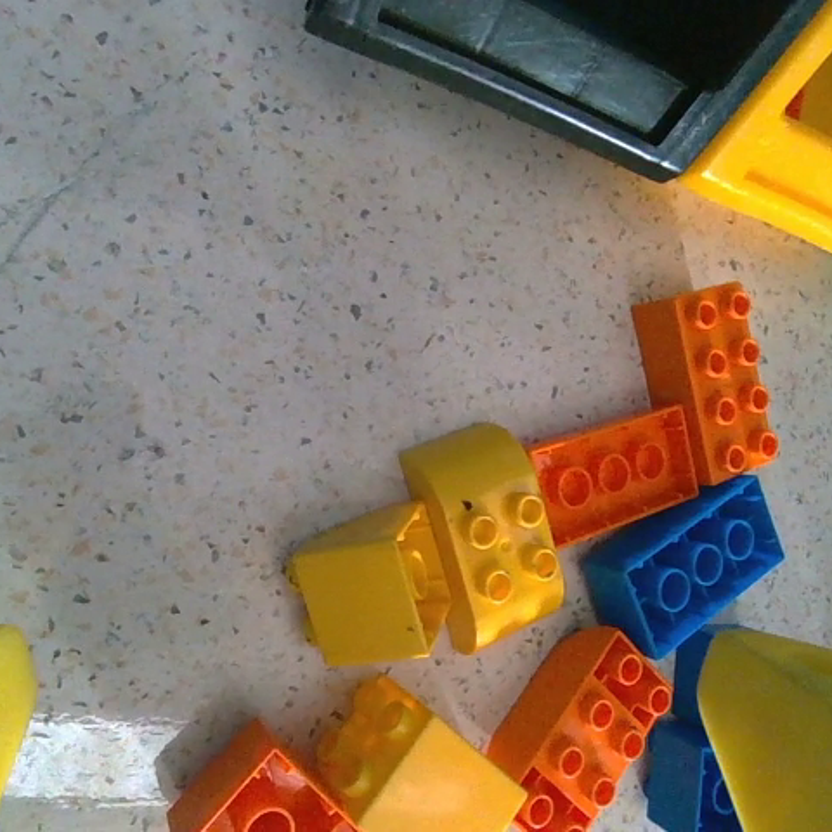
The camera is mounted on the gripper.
Say the orange brick located at [611, 475] is blown leftward. Does it drift toward the middle or the edge of the image?
the middle
To move the blue brick located at [680, 564] toward the middle of the image, do I slide it left or right?
left
